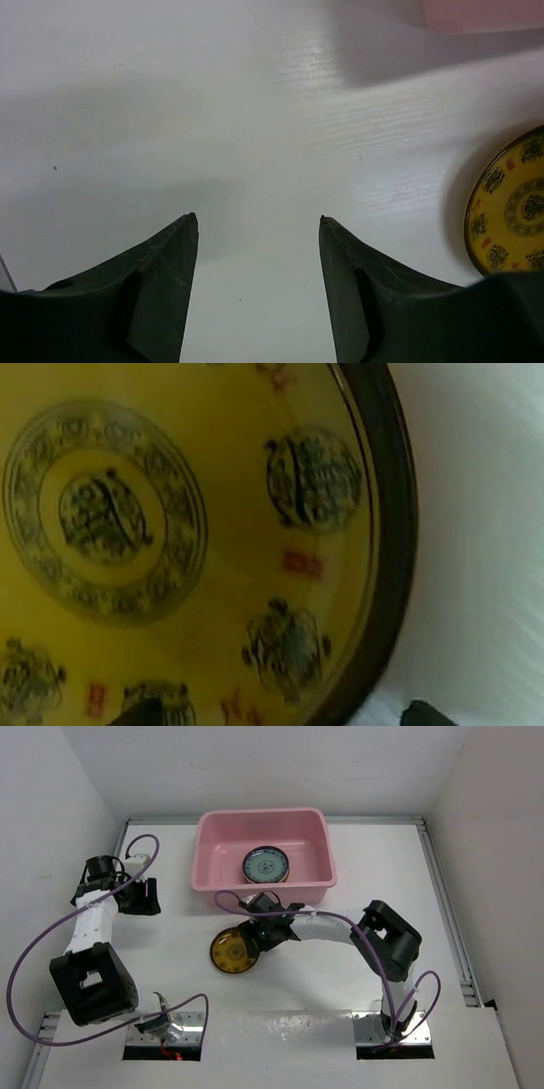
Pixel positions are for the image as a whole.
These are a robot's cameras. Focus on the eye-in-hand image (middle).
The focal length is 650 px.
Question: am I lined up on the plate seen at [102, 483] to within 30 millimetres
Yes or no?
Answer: no

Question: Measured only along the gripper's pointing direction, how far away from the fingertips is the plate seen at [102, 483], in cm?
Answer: 3.9 centimetres

